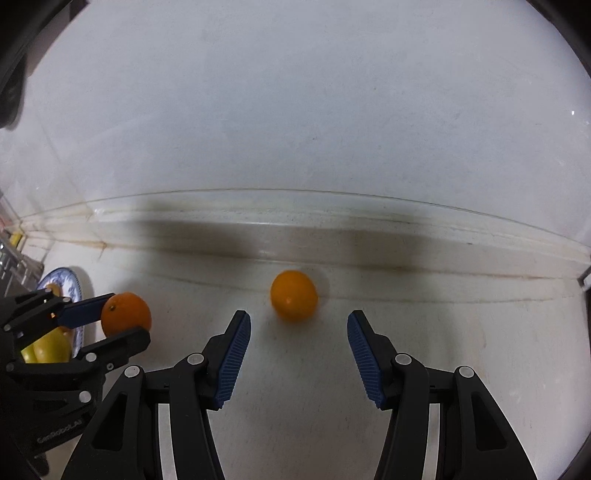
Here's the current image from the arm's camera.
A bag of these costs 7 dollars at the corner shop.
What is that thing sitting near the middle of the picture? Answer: It's a small, round orange fruit.
What's the distance to the smaller orange fruit near (294, 299) from the camera position? Round it. Answer: 6 in
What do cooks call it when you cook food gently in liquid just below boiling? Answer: Simmering
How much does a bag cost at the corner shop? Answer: 7 dollars
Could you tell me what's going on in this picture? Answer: A black robot gripper reaches over a white counter towards a small orange fruit, with another black robotic arm, an orange and a plate of fruit off to the left.
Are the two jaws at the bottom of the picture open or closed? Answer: They are open, with a wide gap between them.
